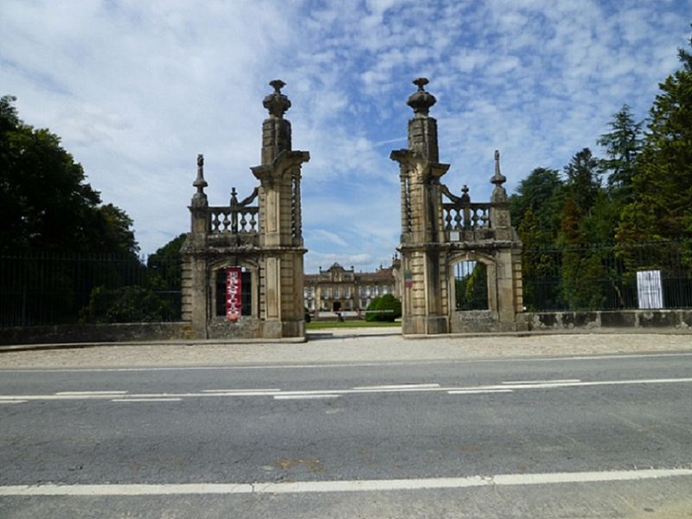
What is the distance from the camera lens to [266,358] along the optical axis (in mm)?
12375

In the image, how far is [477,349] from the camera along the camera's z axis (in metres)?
13.3

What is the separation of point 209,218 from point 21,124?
807 inches

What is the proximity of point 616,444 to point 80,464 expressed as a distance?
506 cm

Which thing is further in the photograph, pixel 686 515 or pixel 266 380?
pixel 266 380

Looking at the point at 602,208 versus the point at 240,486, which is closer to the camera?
the point at 240,486

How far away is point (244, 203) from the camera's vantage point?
18.6 metres

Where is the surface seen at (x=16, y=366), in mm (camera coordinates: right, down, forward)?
(-8163, 2642, 11828)

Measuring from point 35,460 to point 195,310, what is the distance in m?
13.7

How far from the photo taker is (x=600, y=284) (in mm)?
18453

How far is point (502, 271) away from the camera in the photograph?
18.4 metres

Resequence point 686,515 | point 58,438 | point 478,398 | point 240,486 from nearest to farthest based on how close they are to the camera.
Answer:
point 686,515
point 240,486
point 58,438
point 478,398

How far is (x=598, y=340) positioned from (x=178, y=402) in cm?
1332

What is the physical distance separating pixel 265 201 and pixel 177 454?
1458 centimetres

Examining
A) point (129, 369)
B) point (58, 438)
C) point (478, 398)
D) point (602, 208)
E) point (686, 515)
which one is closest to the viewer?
point (686, 515)

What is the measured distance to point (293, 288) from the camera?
18.2 m

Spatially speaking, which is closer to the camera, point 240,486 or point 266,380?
point 240,486

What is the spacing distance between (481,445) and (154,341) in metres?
15.3

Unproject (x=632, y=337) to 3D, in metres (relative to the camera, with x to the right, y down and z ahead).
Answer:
(9.51, 2.59, 15.85)

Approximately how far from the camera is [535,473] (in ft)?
12.9

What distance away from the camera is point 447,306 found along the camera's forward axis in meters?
18.1

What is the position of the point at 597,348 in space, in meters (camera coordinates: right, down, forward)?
(6.78, 2.39, 12.91)

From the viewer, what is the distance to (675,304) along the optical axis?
1747 centimetres
